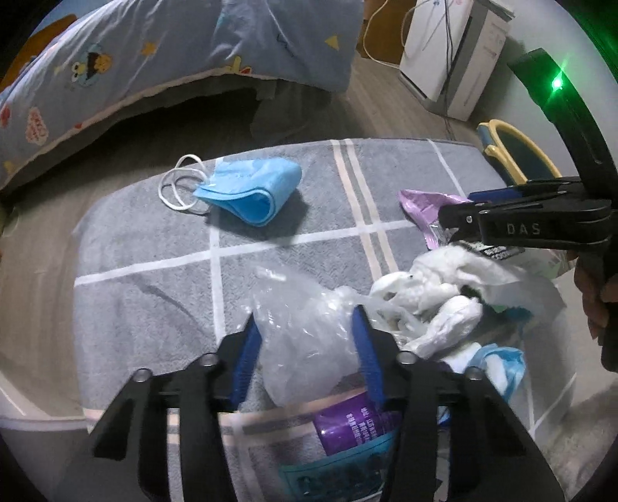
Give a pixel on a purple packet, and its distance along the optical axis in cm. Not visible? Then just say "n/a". <348, 425>, 10.0cm
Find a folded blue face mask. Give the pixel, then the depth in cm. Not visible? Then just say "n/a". <247, 193>, 15.0cm
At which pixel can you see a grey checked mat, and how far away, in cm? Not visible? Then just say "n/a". <155, 270>, 15.6cm
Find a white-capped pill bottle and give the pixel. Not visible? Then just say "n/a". n/a
